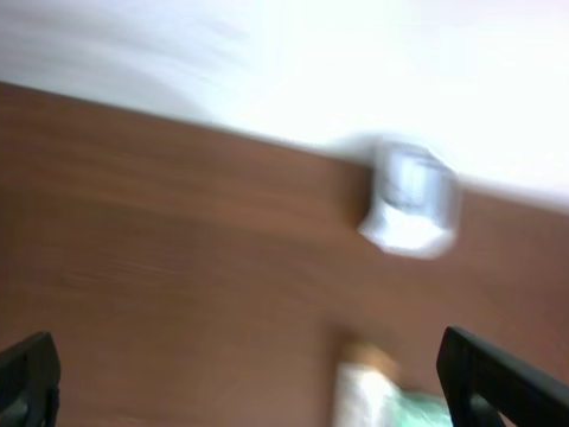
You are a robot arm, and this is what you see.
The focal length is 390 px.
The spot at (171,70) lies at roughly 0.478 m from the camera.
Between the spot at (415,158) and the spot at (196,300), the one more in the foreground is the spot at (196,300).
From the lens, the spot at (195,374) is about 0.427 m away.
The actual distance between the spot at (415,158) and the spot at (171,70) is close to 0.342 m.
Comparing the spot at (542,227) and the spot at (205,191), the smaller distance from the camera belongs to the spot at (205,191).
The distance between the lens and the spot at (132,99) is 0.528 m.
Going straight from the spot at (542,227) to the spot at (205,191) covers 0.555 m.
